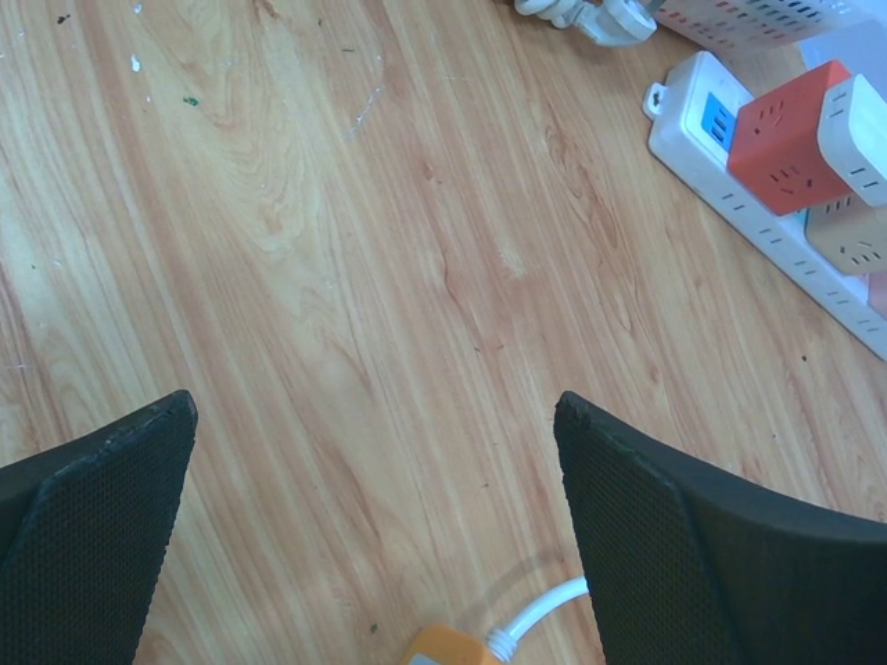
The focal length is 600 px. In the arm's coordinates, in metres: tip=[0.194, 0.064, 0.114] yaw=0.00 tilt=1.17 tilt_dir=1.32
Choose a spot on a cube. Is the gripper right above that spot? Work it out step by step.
Cube: pixel (779, 166)
Going straight down, the gripper lands at: (250, 430)
Error right in the image ≈ 0.299 m
Error up in the image ≈ 0.167 m
Image right, in the arm's axes = (cos(yaw), sin(yaw)) = (cos(0.00), sin(0.00)) = (1.000, 0.000)
Image up, in the arm's axes = (-sin(yaw), cos(yaw)) = (0.000, 1.000)
Move = error right × image right + error up × image up = 0.299 × (1.000, 0.000) + 0.167 × (0.000, 1.000) = (0.299, 0.167) m
Goal = tip + move = (0.194, 0.064) + (0.299, 0.167) = (0.493, 0.231) m
Distance to move = √(0.299² + 0.167²) = 0.342 m
Lined up (within 0.02 m)? 0.342 ≥ 0.02, so no
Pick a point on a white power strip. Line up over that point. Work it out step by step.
White power strip: pixel (693, 104)
Going straight down, the gripper lands at: (250, 430)
Error right in the image ≈ 0.262 m
Error up in the image ≈ 0.213 m
Image right, in the arm's axes = (cos(yaw), sin(yaw)) = (cos(0.00), sin(0.00)) = (1.000, 0.000)
Image up, in the arm's axes = (-sin(yaw), cos(yaw)) = (0.000, 1.000)
Move = error right × image right + error up × image up = 0.262 × (1.000, 0.000) + 0.213 × (0.000, 1.000) = (0.262, 0.213) m
Goal = tip + move = (0.194, 0.064) + (0.262, 0.213) = (0.456, 0.277) m
Distance to move = √(0.262² + 0.213²) = 0.338 m
Lined up before moving (within 0.02 m)? 0.338 ≥ 0.02, so no
